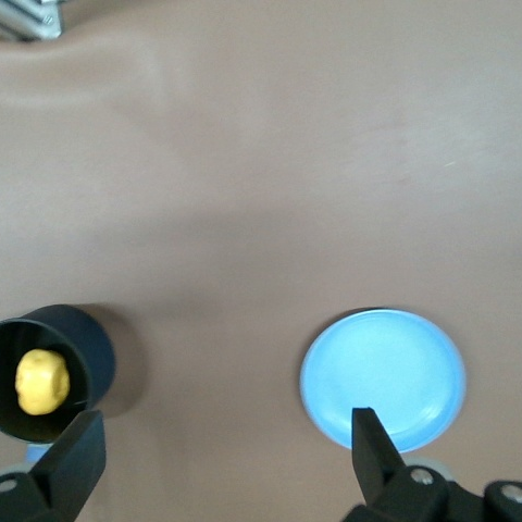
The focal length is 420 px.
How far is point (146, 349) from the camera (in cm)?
59.8
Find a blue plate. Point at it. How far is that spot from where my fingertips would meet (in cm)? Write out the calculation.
Where the fingertips would meet: at (228, 415), depth: about 16.4 cm
Blue plate: at (387, 361), depth: about 54.6 cm
Ahead = object depth - fingertip depth = 54.6 - 16.4 = 38.2 cm
Right of the fingertips: about 18.2 cm
Down from the fingertips: about 6.9 cm
Straight-line distance = sqrt(ahead^2 + right^2 + down^2) = sqrt(38.2^2 + 18.2^2 + 6.9^2) = 42.9 cm
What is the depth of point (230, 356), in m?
0.583
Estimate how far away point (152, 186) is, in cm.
55.3
